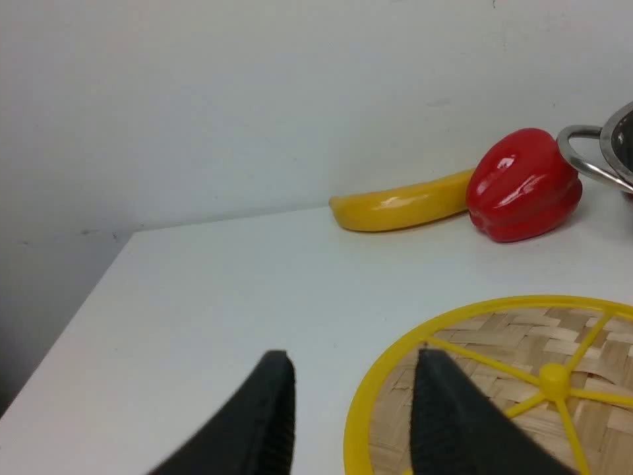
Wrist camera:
Question: what is distance of the spot at pixel (419, 195) to the camera
Answer in centimeters.
Answer: Somewhere near 47.5 centimetres.

Question: From the spot at pixel (419, 195), how far is the spot at pixel (366, 115)? Answer in centimeters.
Answer: Straight line: 8.7 centimetres.

Question: If you stretched a string from the spot at pixel (58, 257) straight to the spot at pixel (59, 291), how long would it be? Answer in centimeters.
Answer: That's roughly 4.2 centimetres.

Question: Of the spot at pixel (366, 115) and the spot at pixel (58, 257), which one is farther from the camera?
Answer: It's the spot at pixel (58, 257).

